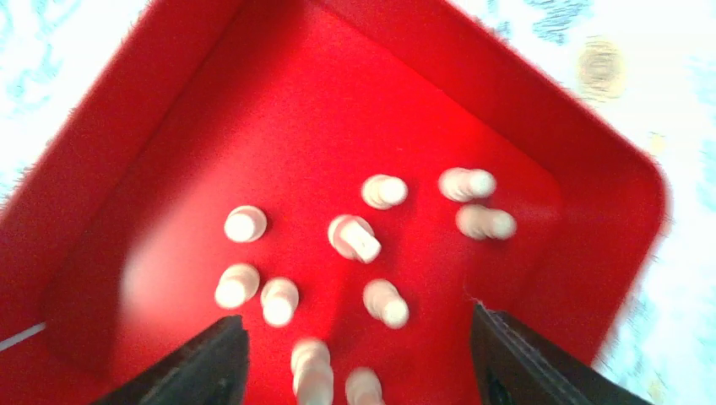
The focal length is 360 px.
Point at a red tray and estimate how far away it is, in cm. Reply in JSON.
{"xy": [262, 100], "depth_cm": 15.8}
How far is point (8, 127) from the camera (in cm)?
14.4
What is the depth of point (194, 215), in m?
0.15
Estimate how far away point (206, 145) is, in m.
0.15
